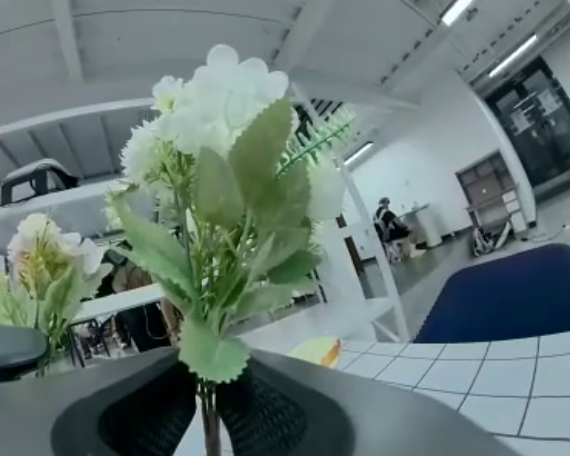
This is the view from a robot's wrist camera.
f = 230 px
| camera-nearest of point (393, 355) and point (274, 227) | Point (274, 227) |
| point (368, 83) depth from viewpoint | 129.2 in |
| farther of point (128, 293) and point (381, 378) | Point (128, 293) |
| point (399, 63) distance from viewpoint | 120.1 in |
| depth of point (379, 79) | 129.2 in |
